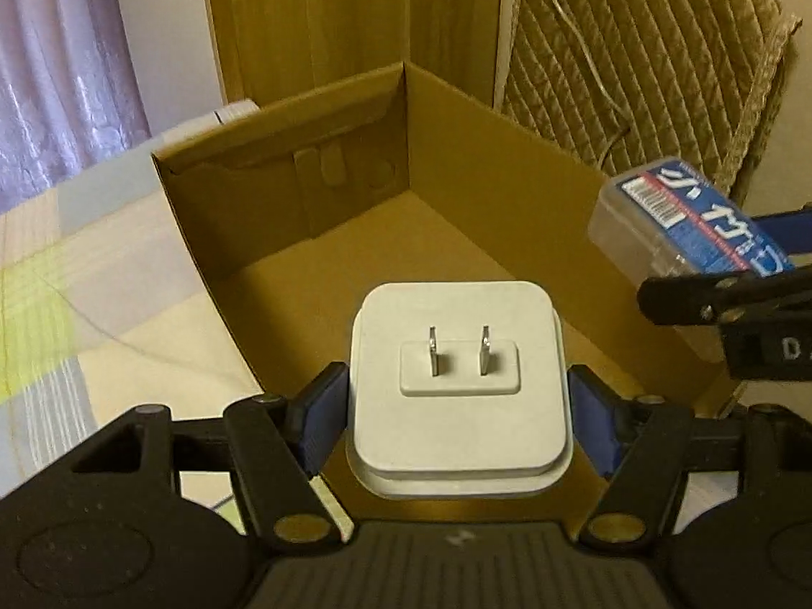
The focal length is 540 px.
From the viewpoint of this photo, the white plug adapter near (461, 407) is thirteen centimetres away.
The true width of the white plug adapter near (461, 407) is five centimetres.
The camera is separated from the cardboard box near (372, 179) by forty-five centimetres.
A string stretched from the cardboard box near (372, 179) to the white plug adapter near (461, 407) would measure thirty-five centimetres.
